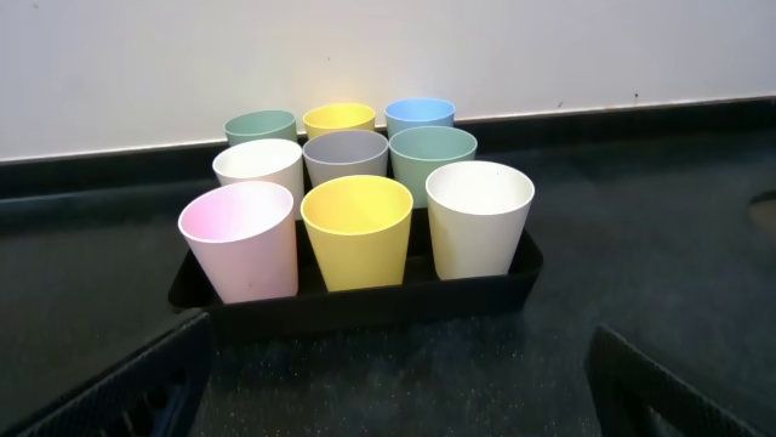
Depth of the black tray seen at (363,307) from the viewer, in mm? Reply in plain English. The distance between the lens and the black tray seen at (363,307) is 269 mm.
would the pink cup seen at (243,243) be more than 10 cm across No.
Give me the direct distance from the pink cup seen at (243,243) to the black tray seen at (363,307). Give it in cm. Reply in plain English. The actual distance between the pink cup seen at (243,243) and the black tray seen at (363,307) is close to 9.1 cm.
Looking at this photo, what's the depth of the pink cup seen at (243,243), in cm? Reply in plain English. From the viewpoint of this photo, the pink cup seen at (243,243) is 23.6 cm away.
